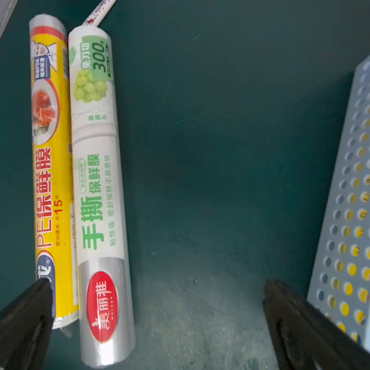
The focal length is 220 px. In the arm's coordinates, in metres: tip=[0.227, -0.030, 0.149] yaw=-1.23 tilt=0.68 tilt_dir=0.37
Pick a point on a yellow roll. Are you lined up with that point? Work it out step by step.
Yellow roll: at (49, 169)
Going straight down, the gripper lands at: (165, 250)
Gap right in the image ≈ -0.112 m
Gap up in the image ≈ 0.077 m
Image right, in the arm's axes = (cos(yaw), sin(yaw)) = (cos(-1.23), sin(-1.23)) = (0.334, -0.942)
Image up, in the arm's axes = (-sin(yaw), cos(yaw)) = (0.942, 0.334)
Move = gap right × image right + gap up × image up = -0.112 × (0.334, -0.942) + 0.077 × (0.942, 0.334) = (0.035, 0.131) m
Target = tip + move = (0.227, -0.030) + (0.035, 0.131) = (0.262, 0.101) m
Length of the move = √(0.035² + 0.131²) = 0.136 m
Lined up (within 0.02 m)? 0.136 ≥ 0.02, so no
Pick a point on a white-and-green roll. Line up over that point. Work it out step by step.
White-and-green roll: at (97, 182)
Going straight down, the gripper lands at: (165, 250)
Gap right in the image ≈ -0.062 m
Gap up in the image ≈ 0.062 m
Image right, in the arm's axes = (cos(yaw), sin(yaw)) = (cos(-1.23), sin(-1.23)) = (0.334, -0.942)
Image up, in the arm's axes = (-sin(yaw), cos(yaw)) = (0.942, 0.334)
Move = gap right × image right + gap up × image up = -0.062 × (0.334, -0.942) + 0.062 × (0.942, 0.334) = (0.038, 0.079) m
Target = tip + move = (0.227, -0.030) + (0.038, 0.079) = (0.265, 0.049) m
Length of the move = √(0.038² + 0.079²) = 0.088 m
Lined up before moving (within 0.02 m)? 0.088 ≥ 0.02, so no
